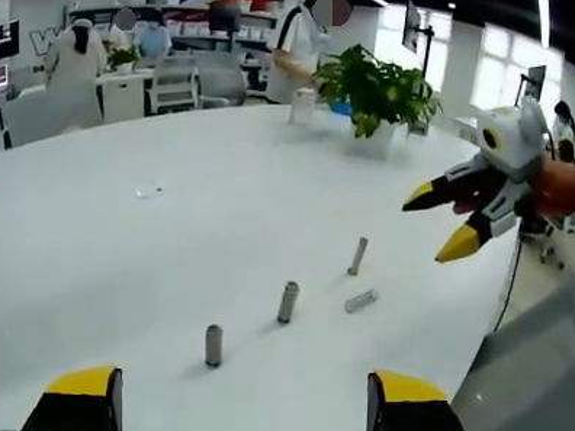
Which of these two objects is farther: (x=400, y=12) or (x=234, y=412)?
(x=400, y=12)

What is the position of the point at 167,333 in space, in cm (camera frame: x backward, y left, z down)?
(-29.5, 12.7, 12.7)

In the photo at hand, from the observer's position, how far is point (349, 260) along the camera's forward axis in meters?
0.460

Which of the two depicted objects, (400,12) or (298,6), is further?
(400,12)

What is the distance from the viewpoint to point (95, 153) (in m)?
0.701

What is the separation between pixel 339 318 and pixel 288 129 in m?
0.826

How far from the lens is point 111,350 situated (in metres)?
0.257

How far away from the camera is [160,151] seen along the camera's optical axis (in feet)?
2.446

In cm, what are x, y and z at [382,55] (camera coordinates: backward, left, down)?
(-520.6, -191.7, -309.8)

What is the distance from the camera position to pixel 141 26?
11.003 feet

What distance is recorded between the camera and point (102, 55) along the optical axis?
1.965 metres

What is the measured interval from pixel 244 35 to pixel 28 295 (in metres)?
5.797

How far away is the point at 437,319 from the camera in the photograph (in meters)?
0.371

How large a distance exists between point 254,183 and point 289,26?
1.167 metres

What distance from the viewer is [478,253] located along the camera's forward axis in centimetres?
54.0

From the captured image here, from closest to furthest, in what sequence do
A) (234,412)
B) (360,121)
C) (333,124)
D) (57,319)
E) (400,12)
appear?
(234,412) < (57,319) < (360,121) < (333,124) < (400,12)

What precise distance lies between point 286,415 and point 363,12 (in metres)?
6.809

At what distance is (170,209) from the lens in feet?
1.663

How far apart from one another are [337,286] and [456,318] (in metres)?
0.188

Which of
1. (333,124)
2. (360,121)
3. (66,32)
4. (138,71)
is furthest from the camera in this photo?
(138,71)

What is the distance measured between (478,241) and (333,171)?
1.714ft

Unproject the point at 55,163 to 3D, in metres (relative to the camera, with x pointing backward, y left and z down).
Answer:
(-0.628, 0.597, -0.149)

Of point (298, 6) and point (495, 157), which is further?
point (298, 6)
